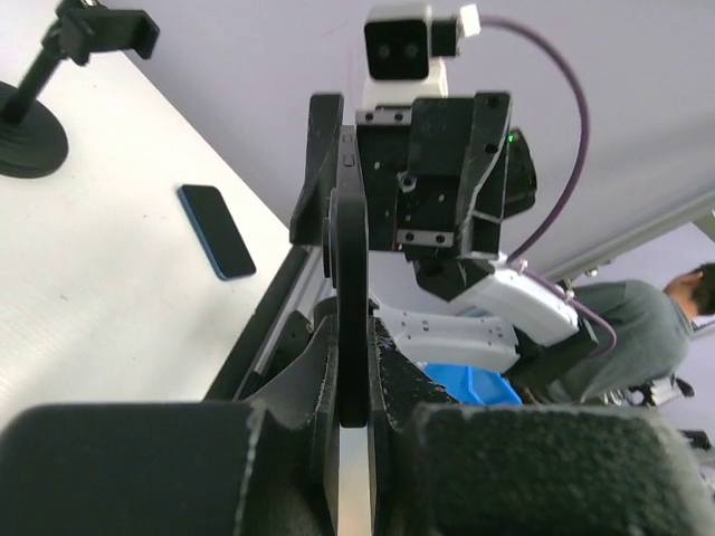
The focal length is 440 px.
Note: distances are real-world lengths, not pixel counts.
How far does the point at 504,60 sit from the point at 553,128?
127 millimetres

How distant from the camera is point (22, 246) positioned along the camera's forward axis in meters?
0.397

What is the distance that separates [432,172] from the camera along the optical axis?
0.278m

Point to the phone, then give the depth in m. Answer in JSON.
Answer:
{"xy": [349, 257], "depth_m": 0.106}

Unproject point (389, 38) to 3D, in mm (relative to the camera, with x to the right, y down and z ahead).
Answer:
(18, -150, 277)

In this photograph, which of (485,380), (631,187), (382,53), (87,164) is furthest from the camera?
(485,380)

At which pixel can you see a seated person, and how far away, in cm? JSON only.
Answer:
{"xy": [670, 324], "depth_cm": 163.0}

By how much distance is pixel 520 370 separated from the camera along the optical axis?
55.5 centimetres

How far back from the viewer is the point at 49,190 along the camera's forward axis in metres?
0.445

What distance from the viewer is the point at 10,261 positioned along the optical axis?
38.2 centimetres

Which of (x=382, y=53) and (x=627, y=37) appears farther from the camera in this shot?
(x=627, y=37)

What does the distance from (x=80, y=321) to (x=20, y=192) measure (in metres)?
0.141

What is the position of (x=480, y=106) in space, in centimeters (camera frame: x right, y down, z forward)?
(7.1, -9.9, 25.7)

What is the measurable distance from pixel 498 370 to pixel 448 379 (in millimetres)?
243

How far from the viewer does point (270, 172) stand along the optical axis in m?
0.767

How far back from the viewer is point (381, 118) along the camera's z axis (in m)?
0.291

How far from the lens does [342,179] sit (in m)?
0.122

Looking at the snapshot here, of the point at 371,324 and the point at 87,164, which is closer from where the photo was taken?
the point at 371,324

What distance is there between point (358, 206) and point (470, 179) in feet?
0.477
